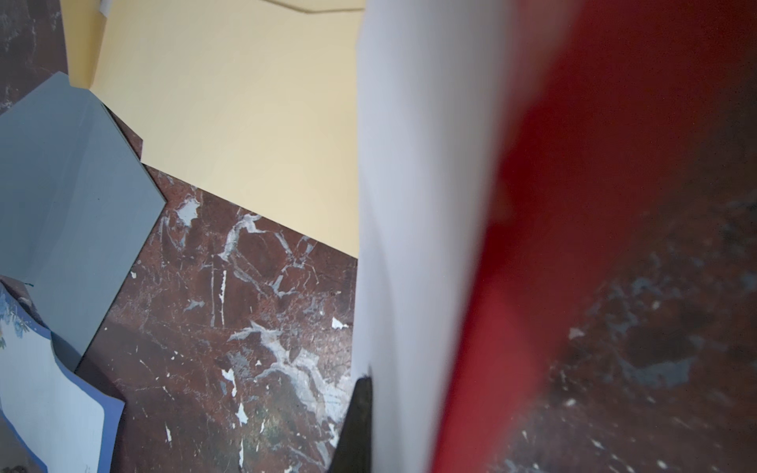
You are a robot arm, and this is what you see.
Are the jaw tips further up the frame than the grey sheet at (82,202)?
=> No
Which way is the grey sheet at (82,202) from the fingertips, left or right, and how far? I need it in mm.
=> Left: 233 mm
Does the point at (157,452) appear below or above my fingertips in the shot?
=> Below
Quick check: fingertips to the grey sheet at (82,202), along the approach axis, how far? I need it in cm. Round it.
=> 14 cm
